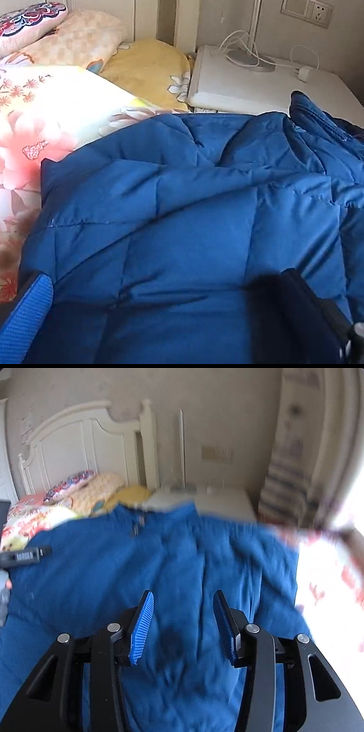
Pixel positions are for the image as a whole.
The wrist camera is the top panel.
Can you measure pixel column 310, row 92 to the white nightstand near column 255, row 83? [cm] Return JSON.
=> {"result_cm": 16.0}
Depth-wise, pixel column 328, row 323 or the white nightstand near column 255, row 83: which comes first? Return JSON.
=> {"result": "pixel column 328, row 323"}
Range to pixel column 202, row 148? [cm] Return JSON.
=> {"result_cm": 18.5}
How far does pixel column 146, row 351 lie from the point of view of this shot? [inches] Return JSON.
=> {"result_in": 3.2}
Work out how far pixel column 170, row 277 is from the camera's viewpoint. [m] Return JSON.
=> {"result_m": 0.103}
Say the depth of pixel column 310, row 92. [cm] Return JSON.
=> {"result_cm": 66.3}
